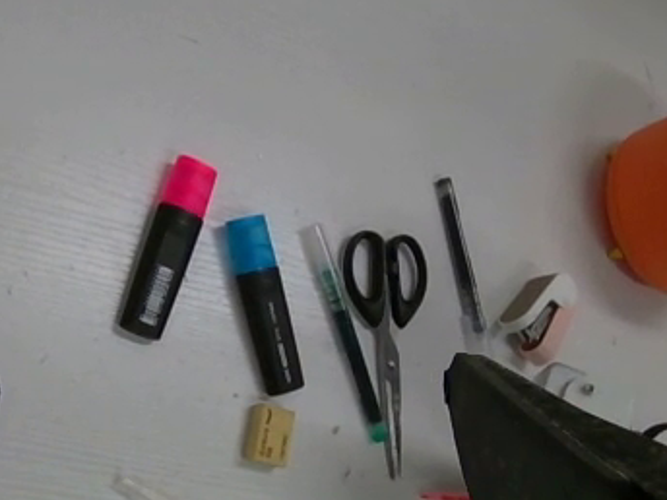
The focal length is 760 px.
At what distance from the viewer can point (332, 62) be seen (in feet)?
1.701

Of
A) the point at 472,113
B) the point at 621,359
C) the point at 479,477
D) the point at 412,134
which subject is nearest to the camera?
the point at 479,477

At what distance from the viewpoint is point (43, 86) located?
0.399m

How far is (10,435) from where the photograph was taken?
13.79 inches

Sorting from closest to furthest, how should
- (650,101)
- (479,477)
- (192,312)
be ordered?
(479,477), (192,312), (650,101)

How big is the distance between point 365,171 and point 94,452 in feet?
0.834

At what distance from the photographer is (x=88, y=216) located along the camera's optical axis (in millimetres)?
398

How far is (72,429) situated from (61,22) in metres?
0.223

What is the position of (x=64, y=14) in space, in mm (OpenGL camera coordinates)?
(-150, 132, -415)

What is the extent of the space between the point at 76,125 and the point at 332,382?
0.697ft

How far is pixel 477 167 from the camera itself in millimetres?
577

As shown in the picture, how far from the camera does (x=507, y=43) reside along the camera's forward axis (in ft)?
2.056

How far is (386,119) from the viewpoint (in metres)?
0.535

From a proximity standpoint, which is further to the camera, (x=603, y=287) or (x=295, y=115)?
(x=603, y=287)

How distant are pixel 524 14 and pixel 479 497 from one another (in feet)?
1.902

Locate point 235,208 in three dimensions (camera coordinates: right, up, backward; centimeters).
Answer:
(-5.9, 2.5, -45.1)

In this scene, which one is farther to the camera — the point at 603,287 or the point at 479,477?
the point at 603,287

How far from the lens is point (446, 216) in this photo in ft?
1.790

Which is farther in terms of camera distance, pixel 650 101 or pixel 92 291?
pixel 650 101

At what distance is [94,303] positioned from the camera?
389mm

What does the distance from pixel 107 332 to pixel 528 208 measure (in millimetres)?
346

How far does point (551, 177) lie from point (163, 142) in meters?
0.328

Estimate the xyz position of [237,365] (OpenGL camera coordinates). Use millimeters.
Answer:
(-55, -66, -429)
